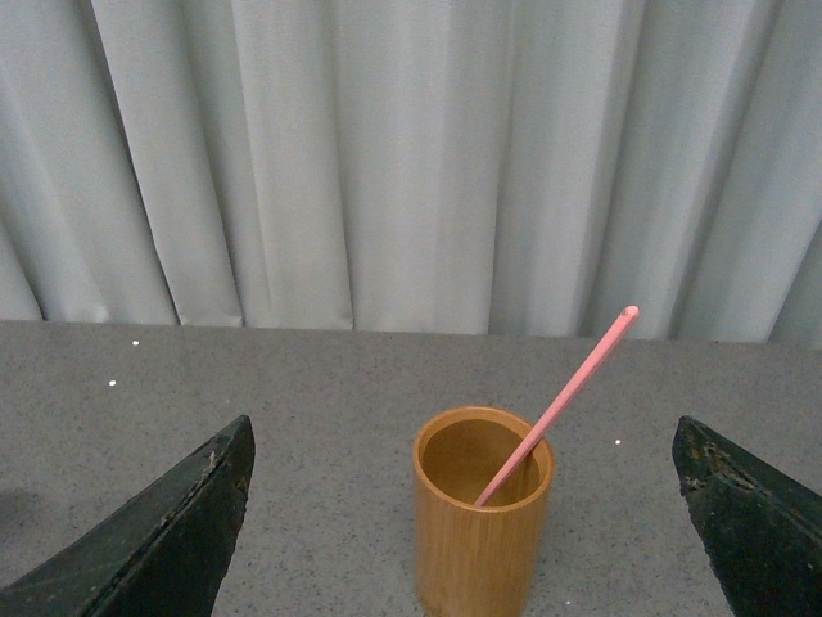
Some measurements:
[request] In the end effector's frame, what's the up/down move from the current aim to the cup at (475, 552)?
[reply] 18.7 cm down
[request] Lateral offset, tool tip to the cup?
[reply] 2.8 cm to the right
[request] Along the gripper's pointing direction, how far is the fingertip plane from the cup?
[reply] approximately 10.4 cm
